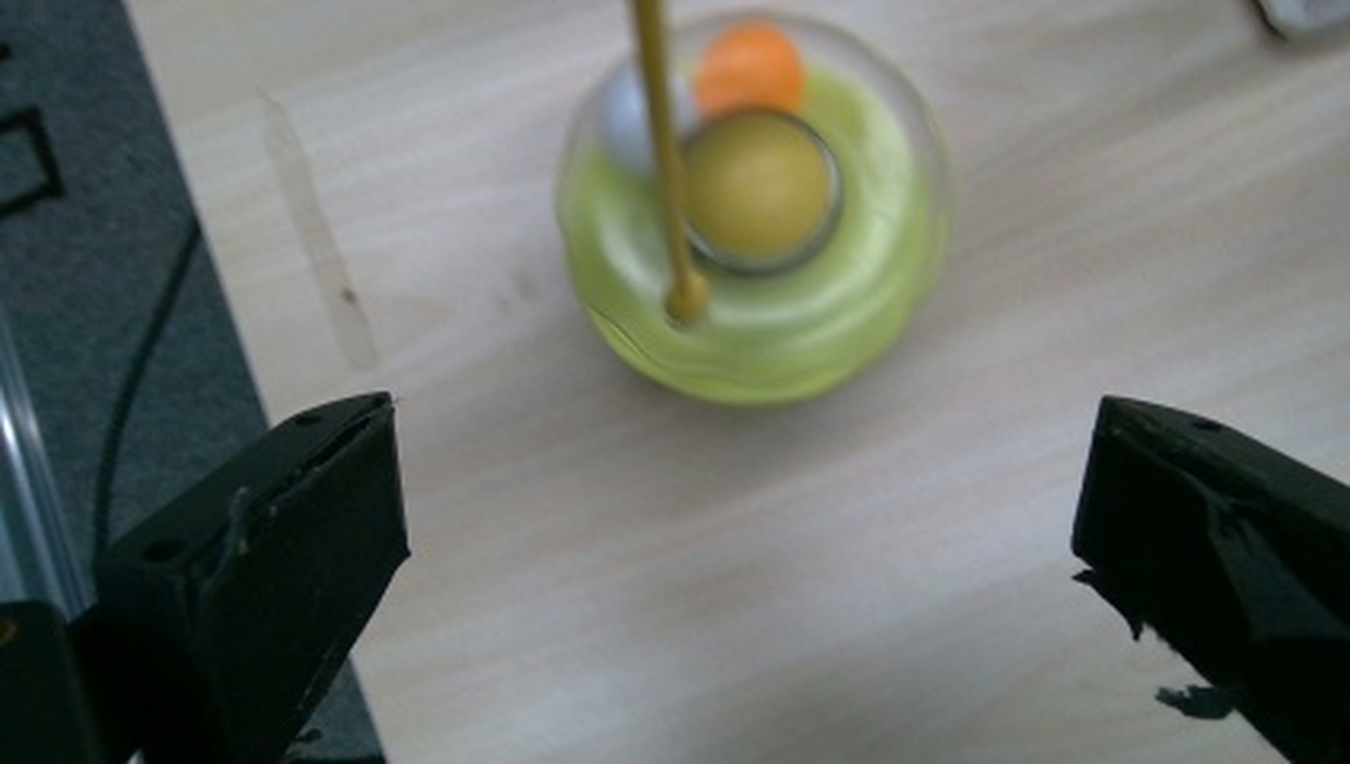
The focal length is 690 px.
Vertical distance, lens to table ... 199 millimeters
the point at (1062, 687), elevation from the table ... 0 millimeters
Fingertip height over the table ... 86 millimeters
